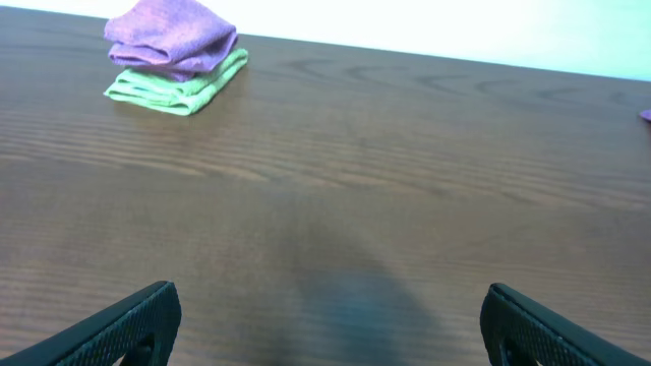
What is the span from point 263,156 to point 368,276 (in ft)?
0.547

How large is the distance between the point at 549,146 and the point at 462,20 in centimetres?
28.0

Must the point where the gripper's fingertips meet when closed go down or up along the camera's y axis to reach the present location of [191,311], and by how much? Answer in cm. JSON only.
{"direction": "down", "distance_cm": 5.3}

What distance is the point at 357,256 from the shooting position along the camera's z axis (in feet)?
0.889

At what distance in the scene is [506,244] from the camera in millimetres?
297

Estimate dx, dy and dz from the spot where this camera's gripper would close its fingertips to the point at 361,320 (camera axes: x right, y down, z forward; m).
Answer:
(0.025, 0.063, 0.138)

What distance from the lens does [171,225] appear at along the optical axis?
0.272 m

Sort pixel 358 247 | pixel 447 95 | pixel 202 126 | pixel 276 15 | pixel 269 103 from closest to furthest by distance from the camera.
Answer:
pixel 358 247
pixel 202 126
pixel 269 103
pixel 447 95
pixel 276 15

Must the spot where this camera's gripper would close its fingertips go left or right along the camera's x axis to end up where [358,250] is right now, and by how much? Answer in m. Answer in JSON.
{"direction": "right", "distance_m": 0.027}

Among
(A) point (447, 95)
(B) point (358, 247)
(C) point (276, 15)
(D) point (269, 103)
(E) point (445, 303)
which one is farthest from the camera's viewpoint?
(C) point (276, 15)

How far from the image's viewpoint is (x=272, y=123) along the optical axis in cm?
39.0

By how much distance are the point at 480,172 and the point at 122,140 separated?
1.263 ft

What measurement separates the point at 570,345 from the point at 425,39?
24.02 inches

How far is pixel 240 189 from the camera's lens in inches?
12.20

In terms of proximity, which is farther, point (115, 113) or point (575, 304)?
point (115, 113)

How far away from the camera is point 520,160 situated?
0.392m

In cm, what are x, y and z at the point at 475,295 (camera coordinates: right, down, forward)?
(11.6, 8.7, 25.7)

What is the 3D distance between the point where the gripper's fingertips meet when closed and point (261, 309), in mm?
153

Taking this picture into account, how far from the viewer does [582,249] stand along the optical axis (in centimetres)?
30.2

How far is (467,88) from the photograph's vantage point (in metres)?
0.510

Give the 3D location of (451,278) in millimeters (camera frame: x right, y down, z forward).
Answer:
(100, 76, 266)

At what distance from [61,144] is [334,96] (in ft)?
1.023

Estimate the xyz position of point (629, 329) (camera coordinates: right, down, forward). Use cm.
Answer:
(23.0, 11.1, 25.0)

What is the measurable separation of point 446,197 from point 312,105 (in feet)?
0.669

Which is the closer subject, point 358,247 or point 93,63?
point 358,247

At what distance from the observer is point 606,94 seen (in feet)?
1.830
